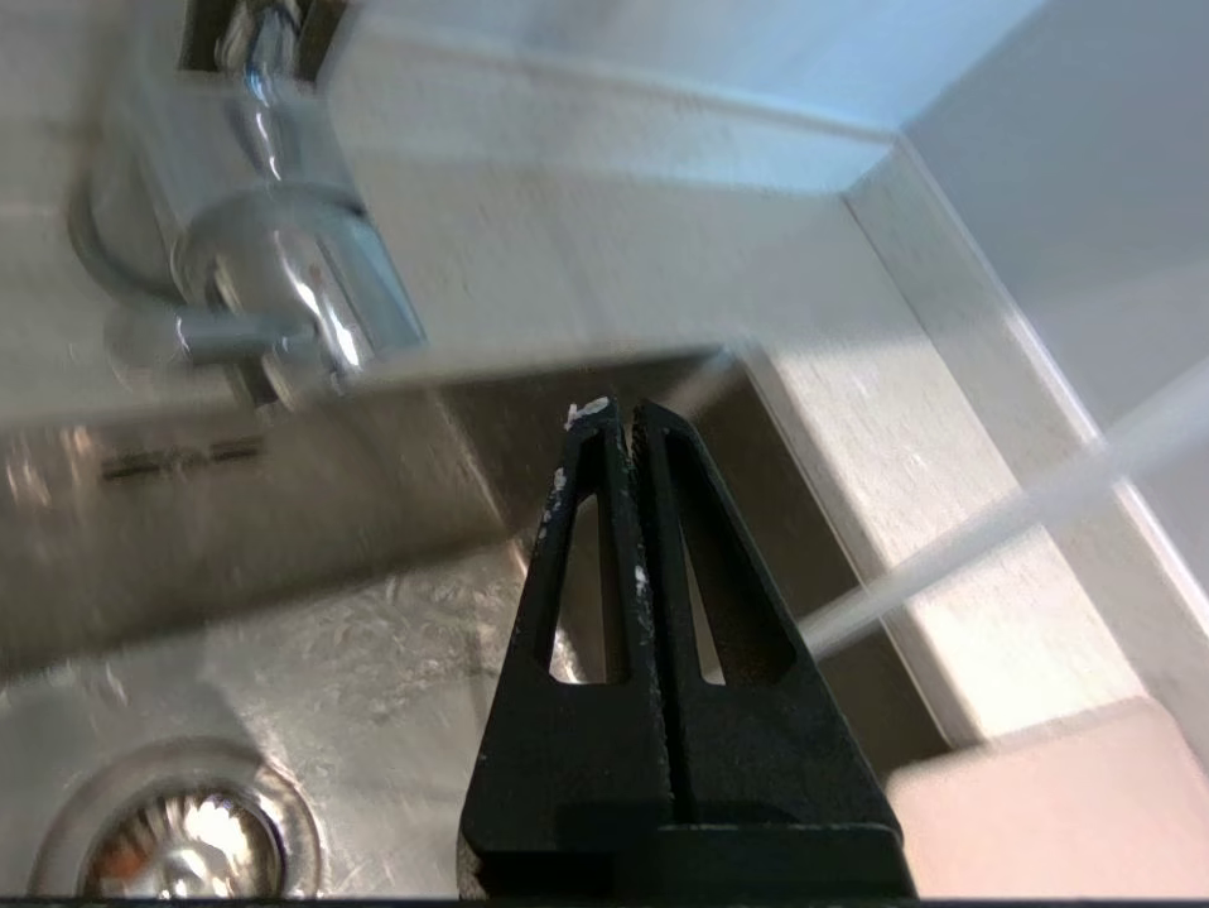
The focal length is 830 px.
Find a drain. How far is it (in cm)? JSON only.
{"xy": [188, 825], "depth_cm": 36.9}
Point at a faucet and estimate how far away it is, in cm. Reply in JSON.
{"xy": [222, 231], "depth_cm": 17.5}
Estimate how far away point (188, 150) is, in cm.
17.4
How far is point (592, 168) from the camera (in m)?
0.401
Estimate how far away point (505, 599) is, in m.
0.516
